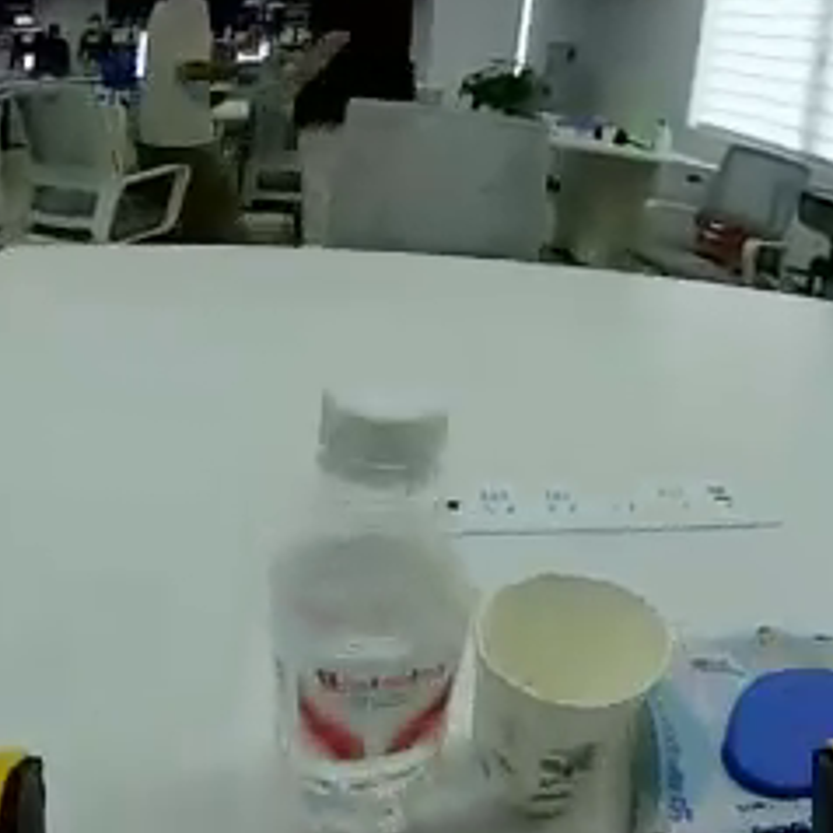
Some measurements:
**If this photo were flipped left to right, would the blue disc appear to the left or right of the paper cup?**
left

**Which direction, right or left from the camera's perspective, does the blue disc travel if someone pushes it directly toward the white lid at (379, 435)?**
left

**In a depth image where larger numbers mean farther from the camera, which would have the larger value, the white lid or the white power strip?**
the white power strip

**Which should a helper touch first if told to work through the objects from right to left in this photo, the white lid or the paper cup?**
the paper cup

